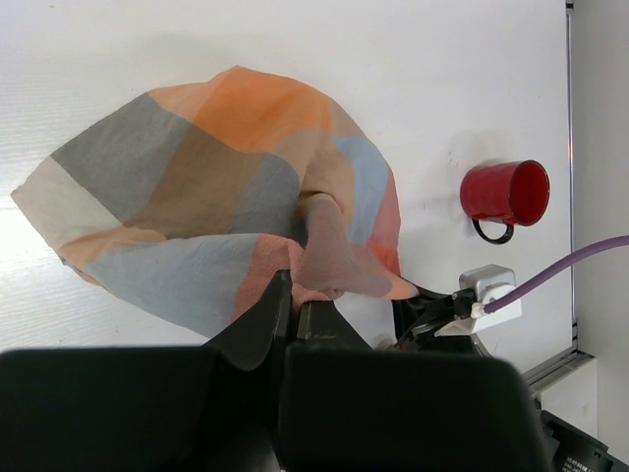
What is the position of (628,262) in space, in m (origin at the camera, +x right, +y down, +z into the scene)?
(0.576, 0.041, 0.700)

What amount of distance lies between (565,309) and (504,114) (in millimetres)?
405

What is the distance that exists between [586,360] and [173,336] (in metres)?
0.815

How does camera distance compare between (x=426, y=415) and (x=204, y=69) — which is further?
(x=204, y=69)

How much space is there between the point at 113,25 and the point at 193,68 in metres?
0.075

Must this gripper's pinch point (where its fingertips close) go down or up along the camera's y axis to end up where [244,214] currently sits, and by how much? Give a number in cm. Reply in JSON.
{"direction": "up", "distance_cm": 3.5}

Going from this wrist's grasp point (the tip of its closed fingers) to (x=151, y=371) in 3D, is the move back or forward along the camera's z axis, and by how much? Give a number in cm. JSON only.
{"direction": "back", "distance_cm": 11.7}

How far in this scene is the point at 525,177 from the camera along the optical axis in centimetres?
54.4

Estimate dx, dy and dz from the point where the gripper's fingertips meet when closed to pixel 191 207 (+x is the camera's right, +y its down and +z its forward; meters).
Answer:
(-0.095, -0.043, 0.168)

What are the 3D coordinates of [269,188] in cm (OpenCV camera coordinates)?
(-3.4, -3.9, 29.2)

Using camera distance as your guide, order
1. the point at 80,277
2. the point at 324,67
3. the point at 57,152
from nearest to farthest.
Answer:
the point at 57,152 < the point at 80,277 < the point at 324,67

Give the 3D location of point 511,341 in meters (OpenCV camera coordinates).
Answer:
(0.344, 0.178, 0.669)

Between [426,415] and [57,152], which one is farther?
[57,152]

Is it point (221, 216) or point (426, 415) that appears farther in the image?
point (221, 216)

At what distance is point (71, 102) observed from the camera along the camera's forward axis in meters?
0.337

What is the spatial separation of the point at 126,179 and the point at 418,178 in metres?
0.366

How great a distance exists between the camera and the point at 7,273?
0.332 meters

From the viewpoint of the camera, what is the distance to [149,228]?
0.321 metres

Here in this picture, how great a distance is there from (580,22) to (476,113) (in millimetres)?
331

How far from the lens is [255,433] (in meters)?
0.063

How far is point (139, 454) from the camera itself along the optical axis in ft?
0.099

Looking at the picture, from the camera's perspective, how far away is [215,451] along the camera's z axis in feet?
0.166

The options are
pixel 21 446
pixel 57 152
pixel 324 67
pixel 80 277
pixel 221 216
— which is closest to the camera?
pixel 21 446

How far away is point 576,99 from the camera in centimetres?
71.6

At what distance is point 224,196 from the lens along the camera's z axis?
30.9 cm

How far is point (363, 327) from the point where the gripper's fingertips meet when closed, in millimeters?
382

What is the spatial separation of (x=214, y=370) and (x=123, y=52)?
39.7 centimetres
